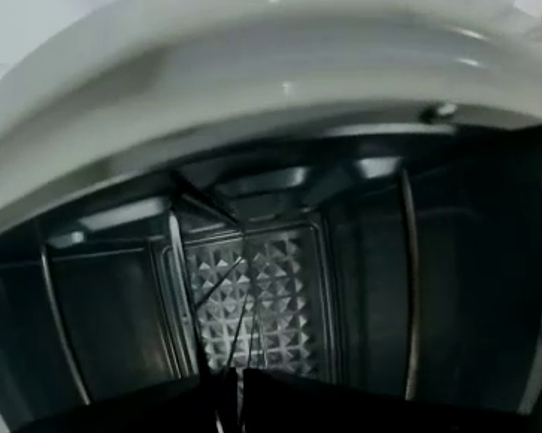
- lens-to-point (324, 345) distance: 0.273 m
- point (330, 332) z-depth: 0.274 m
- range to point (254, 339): 0.270 m
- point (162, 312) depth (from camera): 0.260 m
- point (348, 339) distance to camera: 0.259 m
